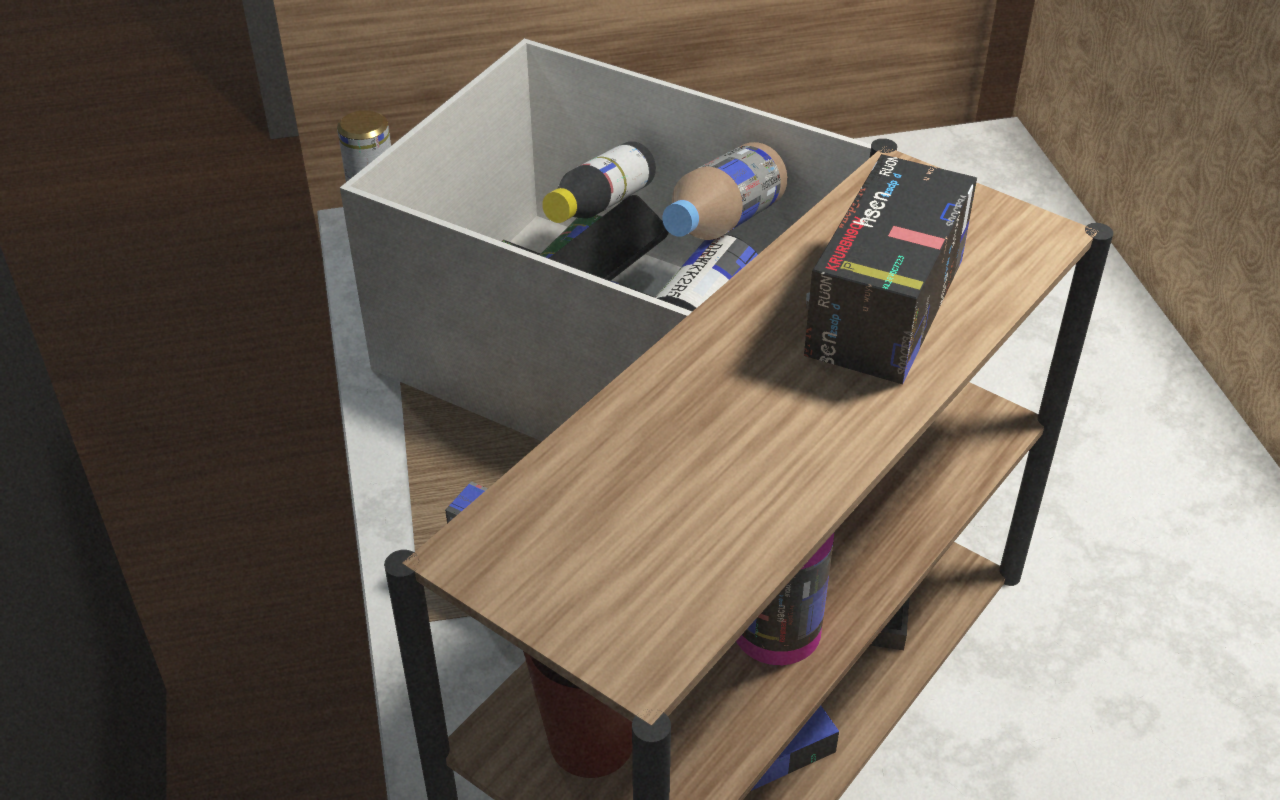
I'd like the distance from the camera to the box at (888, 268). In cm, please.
Approximately 89 centimeters.
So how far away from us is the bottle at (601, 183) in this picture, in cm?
Roughly 142 centimeters.
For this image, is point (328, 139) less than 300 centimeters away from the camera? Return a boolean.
True
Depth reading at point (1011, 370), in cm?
149 centimeters, roughly.
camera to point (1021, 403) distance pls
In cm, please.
I'd say 145 centimeters.
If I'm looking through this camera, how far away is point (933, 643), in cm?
It's 123 centimeters away.
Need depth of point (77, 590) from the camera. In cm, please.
Approximately 174 centimeters.
